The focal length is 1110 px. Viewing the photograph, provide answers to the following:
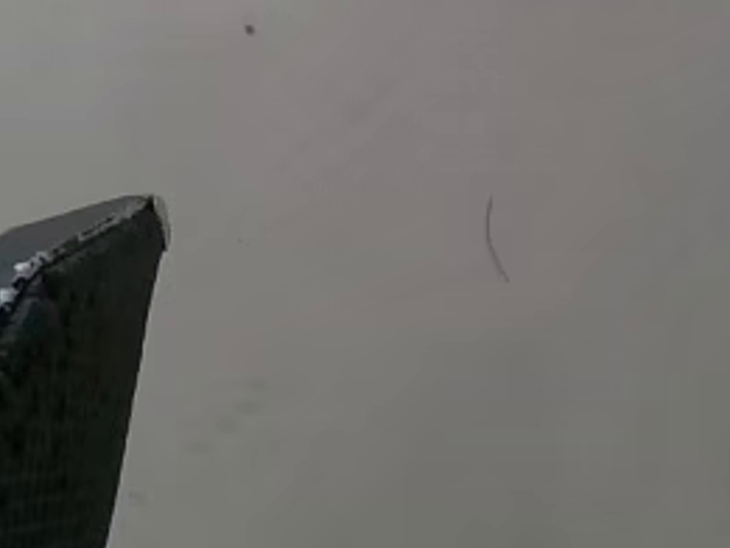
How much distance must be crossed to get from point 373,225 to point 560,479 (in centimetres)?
3.4

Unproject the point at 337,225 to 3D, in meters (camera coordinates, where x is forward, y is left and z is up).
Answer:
(0.123, 0.003, 0.006)

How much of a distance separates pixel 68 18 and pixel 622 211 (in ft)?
0.224

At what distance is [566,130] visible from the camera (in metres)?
0.131

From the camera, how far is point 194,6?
129 millimetres

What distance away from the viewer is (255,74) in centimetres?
12.8

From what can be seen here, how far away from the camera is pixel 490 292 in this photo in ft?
0.406

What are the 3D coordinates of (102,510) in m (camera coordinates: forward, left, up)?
(0.086, 0.020, -0.017)

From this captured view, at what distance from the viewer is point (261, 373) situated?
0.113 meters

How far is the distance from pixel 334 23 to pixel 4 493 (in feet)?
0.253

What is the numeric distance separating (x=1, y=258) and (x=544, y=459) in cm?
6.3

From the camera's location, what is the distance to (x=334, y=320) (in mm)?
118

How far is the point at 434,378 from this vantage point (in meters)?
0.118

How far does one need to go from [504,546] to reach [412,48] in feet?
0.190

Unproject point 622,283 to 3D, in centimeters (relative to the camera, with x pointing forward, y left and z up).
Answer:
(12.6, -3.0, -0.1)

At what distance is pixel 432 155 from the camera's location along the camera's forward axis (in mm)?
128

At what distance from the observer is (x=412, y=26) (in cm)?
13.2
